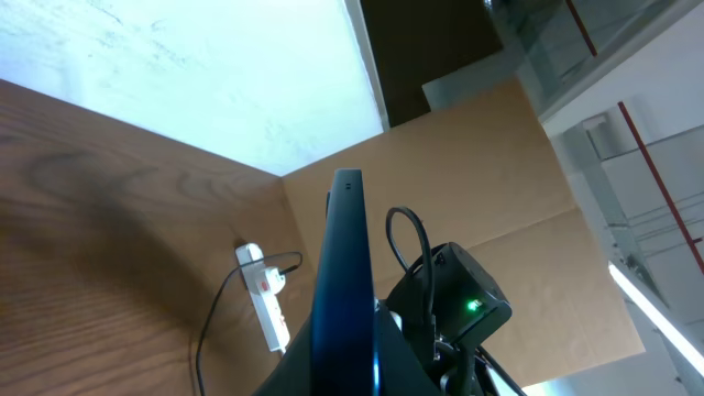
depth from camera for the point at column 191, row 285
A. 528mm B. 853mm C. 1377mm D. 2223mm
A. 528mm
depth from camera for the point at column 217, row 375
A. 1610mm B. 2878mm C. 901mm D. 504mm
D. 504mm
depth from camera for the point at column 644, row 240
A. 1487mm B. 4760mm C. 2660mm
C. 2660mm
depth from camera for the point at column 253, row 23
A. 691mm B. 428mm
B. 428mm
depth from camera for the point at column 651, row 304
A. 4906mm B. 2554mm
B. 2554mm
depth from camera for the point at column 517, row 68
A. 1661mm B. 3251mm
B. 3251mm
